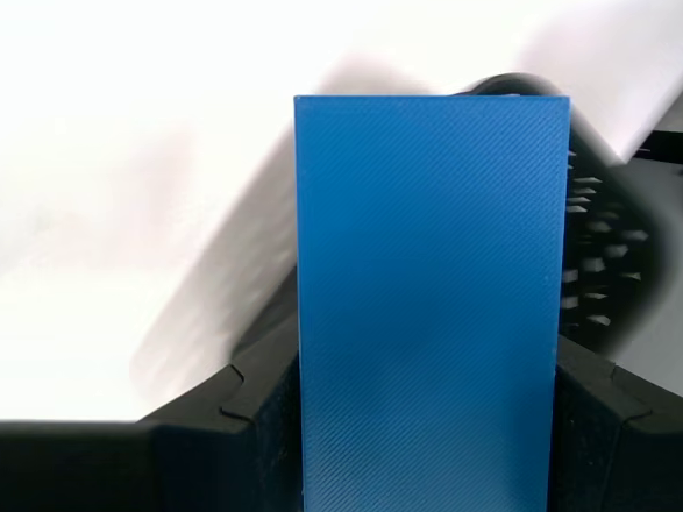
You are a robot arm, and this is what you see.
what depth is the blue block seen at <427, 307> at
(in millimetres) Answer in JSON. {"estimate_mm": 72}
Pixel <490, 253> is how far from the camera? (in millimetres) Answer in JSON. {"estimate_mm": 70}
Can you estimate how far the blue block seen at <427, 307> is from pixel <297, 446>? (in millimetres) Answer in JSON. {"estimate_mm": 33}
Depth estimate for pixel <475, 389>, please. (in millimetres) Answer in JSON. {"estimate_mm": 73}
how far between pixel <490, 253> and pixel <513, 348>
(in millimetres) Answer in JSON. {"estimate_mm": 16}
